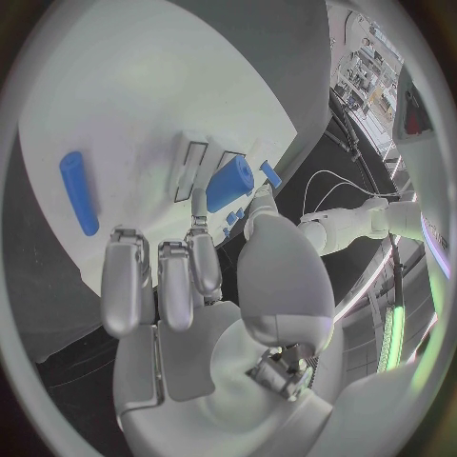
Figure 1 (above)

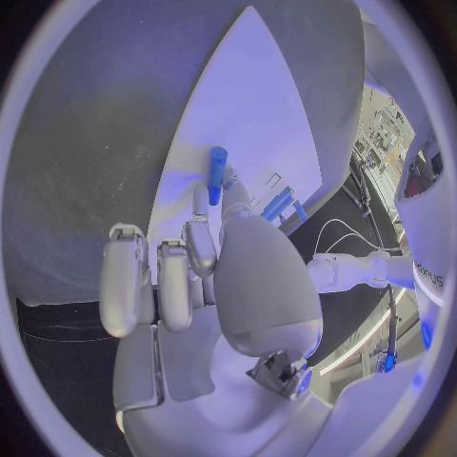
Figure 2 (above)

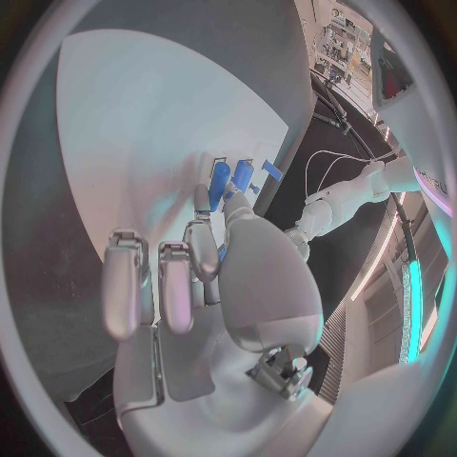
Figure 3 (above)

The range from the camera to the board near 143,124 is 0.06 m.
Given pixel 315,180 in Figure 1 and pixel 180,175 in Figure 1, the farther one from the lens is pixel 315,180 in Figure 1.
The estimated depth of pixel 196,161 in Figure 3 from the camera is 0.12 m.
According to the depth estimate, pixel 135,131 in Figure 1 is 0.06 m from the camera.
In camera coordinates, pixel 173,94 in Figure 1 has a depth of 0.06 m.
